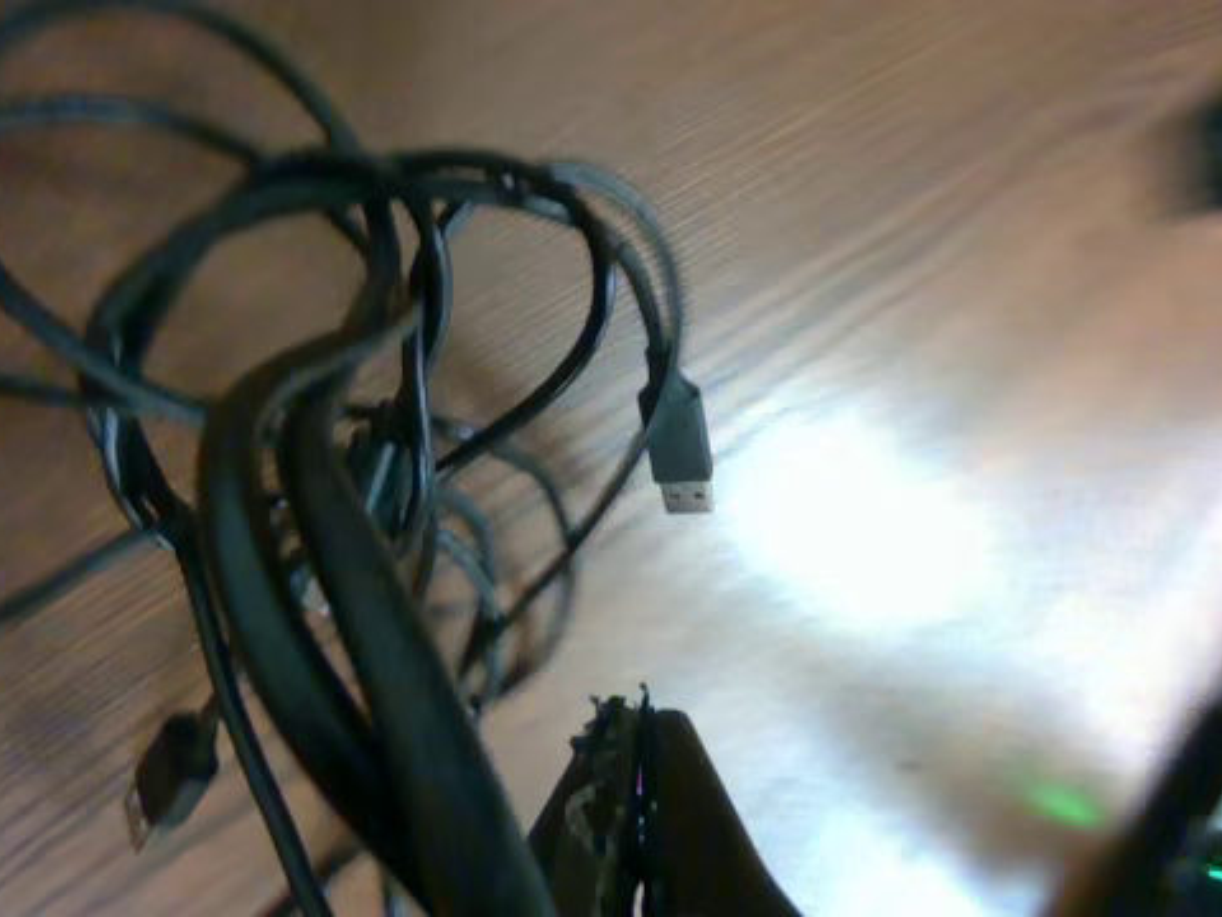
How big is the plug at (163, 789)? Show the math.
Actual span ≈ 2.8 cm
Opposite edges: (133, 838), (210, 715)
Span in pixels = √((210 − 133)² + (838 − 715)²) = 145 px
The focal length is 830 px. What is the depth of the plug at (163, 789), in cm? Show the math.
Depth = focal length × actual span ÷ span in pixels = 830 × 2.8 ÷ 145 = 16.0 cm
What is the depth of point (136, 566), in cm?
15.8
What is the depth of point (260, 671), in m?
0.06
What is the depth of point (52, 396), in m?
0.15
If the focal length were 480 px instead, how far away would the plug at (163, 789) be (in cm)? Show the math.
Depth = focal length × actual span ÷ span in pixels = 480 × 2.8 ÷ 145 = 9.3 cm
